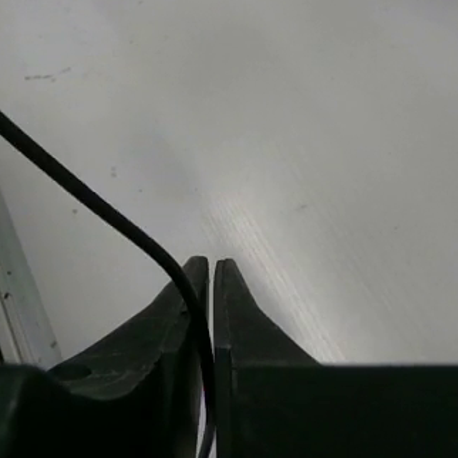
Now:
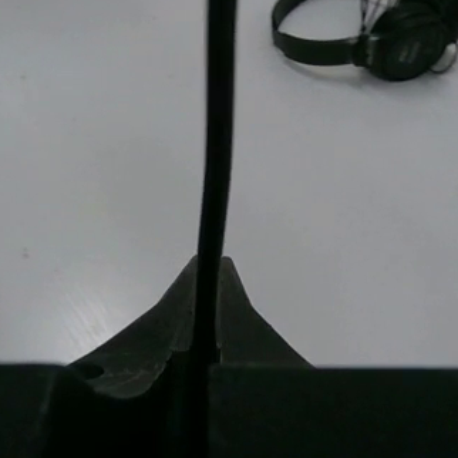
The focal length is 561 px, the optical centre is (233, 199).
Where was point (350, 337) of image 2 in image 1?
[426, 273]
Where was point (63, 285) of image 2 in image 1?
[147, 204]
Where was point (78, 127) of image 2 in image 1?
[169, 44]
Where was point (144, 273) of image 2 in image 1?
[222, 196]
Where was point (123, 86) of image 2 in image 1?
out of view
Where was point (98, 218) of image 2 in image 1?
[183, 139]
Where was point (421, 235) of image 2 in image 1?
out of view
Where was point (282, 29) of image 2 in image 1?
out of view
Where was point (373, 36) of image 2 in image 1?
out of view
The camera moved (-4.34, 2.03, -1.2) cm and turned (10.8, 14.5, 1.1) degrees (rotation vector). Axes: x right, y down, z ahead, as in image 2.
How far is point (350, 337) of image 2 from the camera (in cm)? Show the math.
Match in image 1: (426, 273)
Lens distortion: small
Without the rotation = (426, 273) rotated by (-10.8, -14.5, -1.1) degrees = (284, 376)
Shift in x = 284 − 350 = -66 px
Pixels from centre = 284 − 233 = 51 px
Depth = (focal length × move right − pixels from centre × move ahead) / shift = (561 × (-4.34) − 51 × (-1.2)) / (-66) = (-2434.74 − (-61.2)) / (-66) = -2373.54 / (-66) = 36.0 cm
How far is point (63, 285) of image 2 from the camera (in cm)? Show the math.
Match in image 1: (147, 204)
Lens distortion: small
Without the rotation = (147, 204) rotated by (-10.8, -14.5, -1.1) degrees = (-10, 320)
Shift in x = -10 − 63 = -73 px
Pixels from centre = -10 − 233 = -243 px
Depth = (focal length × move right − pixels from centre × move ahead) / shift = (561 × (-4.34) − (-243) × (-1.2)) / (-73) = (-2434.74 − 291.6) / (-73) = -2726.34 / (-73) = 37.3 cm
